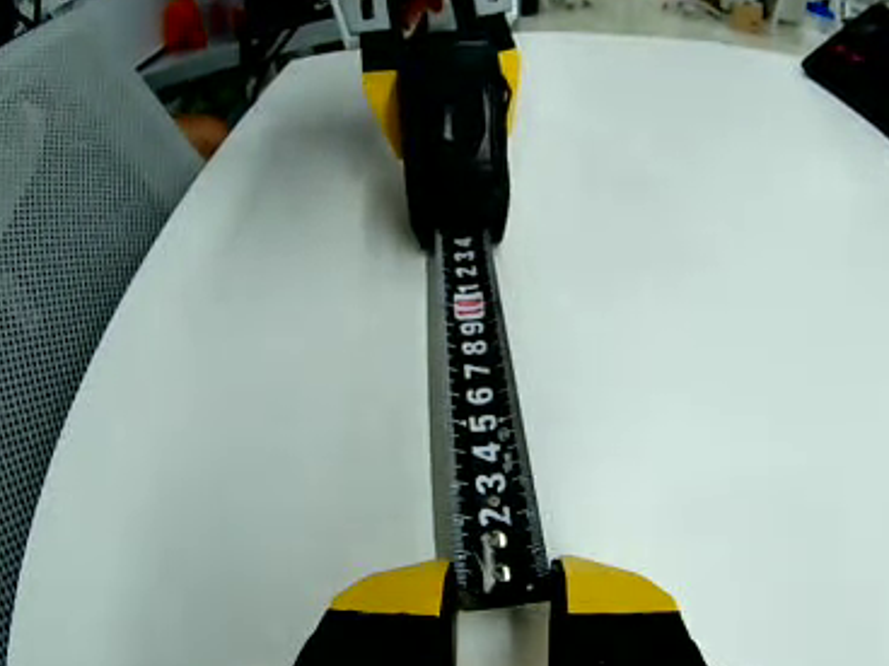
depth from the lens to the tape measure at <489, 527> Depth: 0.12 m.
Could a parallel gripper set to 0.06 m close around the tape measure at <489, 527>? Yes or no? Yes.
